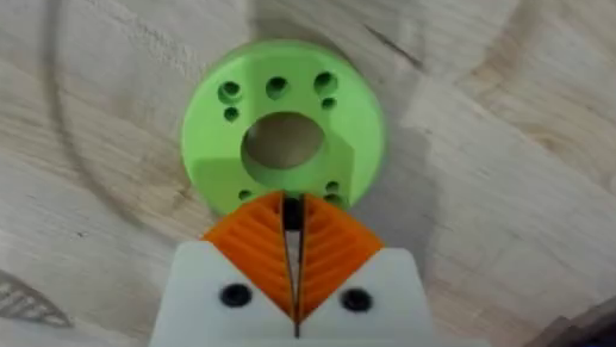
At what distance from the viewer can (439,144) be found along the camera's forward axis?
0.702ft

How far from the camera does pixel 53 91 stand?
18.6 centimetres

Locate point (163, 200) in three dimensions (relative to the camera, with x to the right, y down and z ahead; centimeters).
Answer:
(-7.3, 1.4, 21.8)

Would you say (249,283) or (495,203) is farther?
(495,203)

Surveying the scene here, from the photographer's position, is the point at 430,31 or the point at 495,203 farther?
the point at 495,203

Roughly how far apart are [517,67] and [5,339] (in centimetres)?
32.2

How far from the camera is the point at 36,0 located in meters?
0.168

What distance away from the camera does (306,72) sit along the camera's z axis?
171mm

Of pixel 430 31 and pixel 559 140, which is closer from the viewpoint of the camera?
pixel 430 31

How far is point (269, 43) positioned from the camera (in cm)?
17.3

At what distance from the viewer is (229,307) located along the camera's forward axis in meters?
0.135

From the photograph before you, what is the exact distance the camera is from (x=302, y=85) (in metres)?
0.173

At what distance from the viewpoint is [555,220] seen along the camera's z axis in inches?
9.53

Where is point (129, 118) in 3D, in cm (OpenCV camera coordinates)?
(-8.1, -2.5, 19.5)

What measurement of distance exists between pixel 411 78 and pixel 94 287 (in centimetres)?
20.5

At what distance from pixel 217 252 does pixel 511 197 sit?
0.159 metres

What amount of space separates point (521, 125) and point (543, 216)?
5.9 cm

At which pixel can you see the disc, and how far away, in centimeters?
[280, 142], 20.4 centimeters
